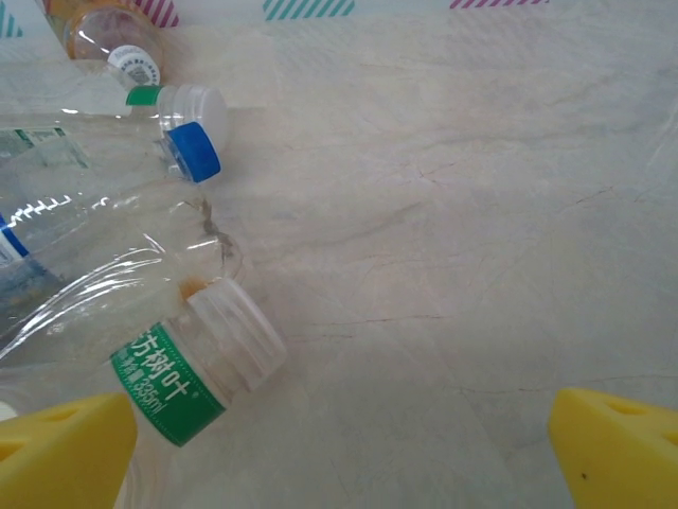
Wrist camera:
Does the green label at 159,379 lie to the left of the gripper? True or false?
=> true
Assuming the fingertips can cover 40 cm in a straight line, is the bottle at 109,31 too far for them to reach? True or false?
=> false
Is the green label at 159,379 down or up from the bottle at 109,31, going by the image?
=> down
